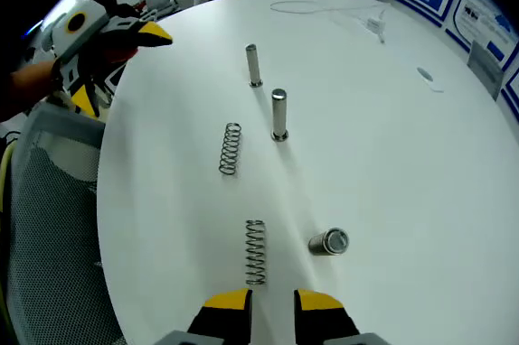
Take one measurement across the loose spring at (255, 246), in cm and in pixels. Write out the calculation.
Physical size ≈ 5.5 cm
Opposite edges: (255, 219), (255, 285)
Size in pixels = 285 − 219 = 66 px
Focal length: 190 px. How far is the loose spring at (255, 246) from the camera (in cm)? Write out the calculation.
Distance from the camera = focal length × physical size / size in pixels = 190 × 5.5 / 66 = 15.8 cm
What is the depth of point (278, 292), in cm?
14.2
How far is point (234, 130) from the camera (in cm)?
18.2
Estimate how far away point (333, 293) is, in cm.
14.0
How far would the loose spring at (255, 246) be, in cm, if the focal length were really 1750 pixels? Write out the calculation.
Distance from the camera = focal length × physical size / size in pixels = 1750 × 5.5 / 66 = 145.8 cm
